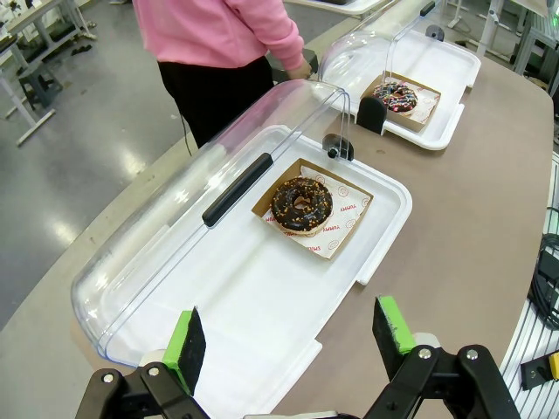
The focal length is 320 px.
please estimate depth for the chocolate donut seen at 301,205
Give it in m. Digits only.
Answer:
0.48
please estimate depth for point 12,304
Give it in m. Digits only.
Answer:
1.43
please estimate depth for point 78,269
Give it in m. Digits only.
Answer:
1.52
please estimate depth for point 23,169
Give it in m. Digits only.
Answer:
2.06
please estimate depth for point 53,51
Give it in m. Digits only.
Answer:
3.39
